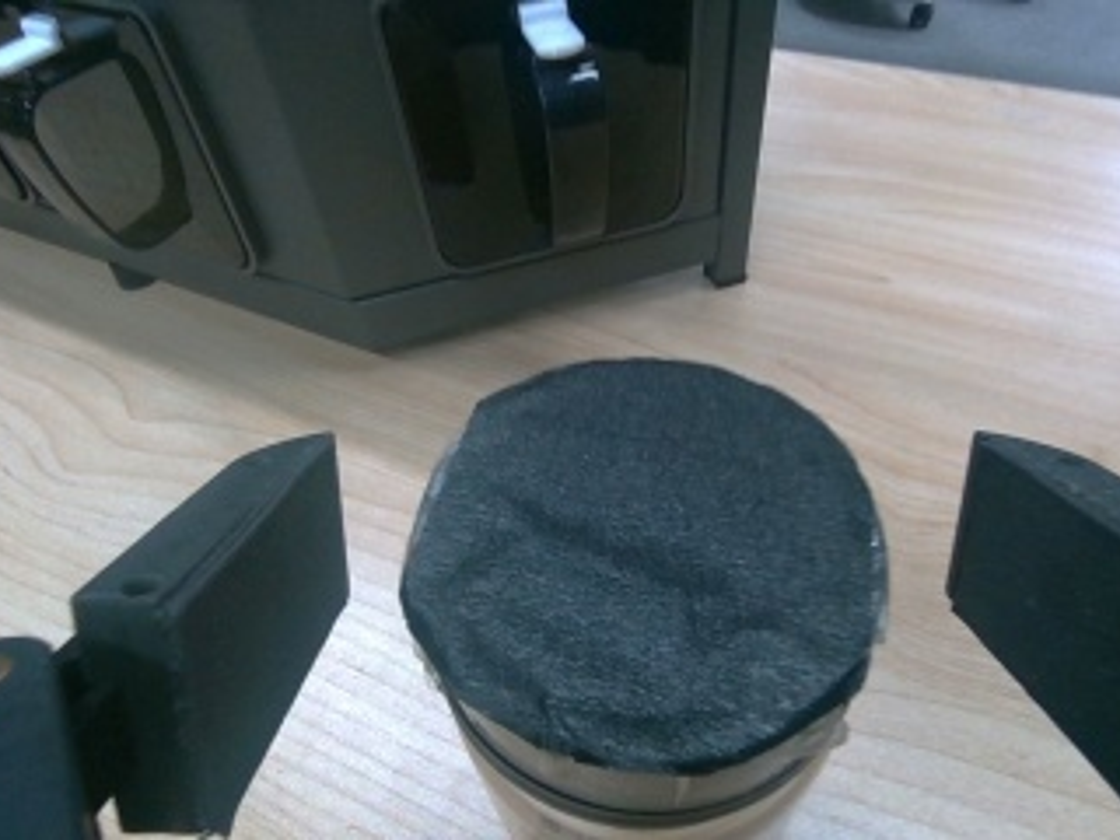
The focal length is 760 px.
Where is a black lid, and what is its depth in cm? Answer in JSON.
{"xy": [638, 561], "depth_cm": 10.9}
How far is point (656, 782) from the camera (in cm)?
9.3
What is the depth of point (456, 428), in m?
0.252
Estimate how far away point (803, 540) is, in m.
0.111
